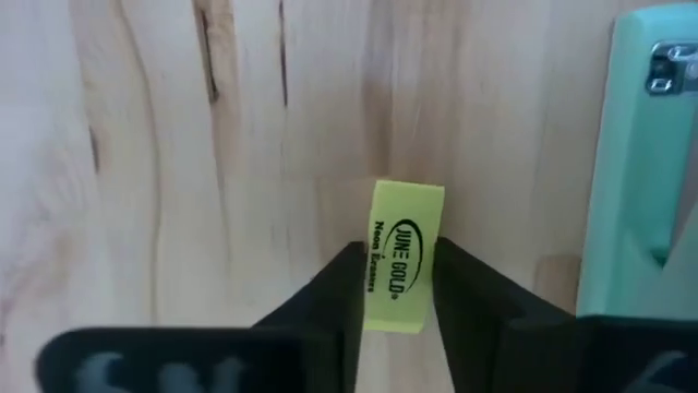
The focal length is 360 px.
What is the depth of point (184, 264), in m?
0.111
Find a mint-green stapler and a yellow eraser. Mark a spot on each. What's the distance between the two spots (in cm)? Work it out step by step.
Mint-green stapler: pixel (644, 164), depth ≈ 9.5 cm
Yellow eraser: pixel (398, 254), depth ≈ 10.1 cm
Offset across the image ≈ 7.0 cm
Depth offset = 10.1 - 9.5 = 0.6 cm
Straight-line distance = sqrt(offset across the image^2 + depth offset^2) = sqrt(7.0^2 + 0.6^2) = 7.0 cm
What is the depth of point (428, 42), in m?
0.094
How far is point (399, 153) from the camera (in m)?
0.102
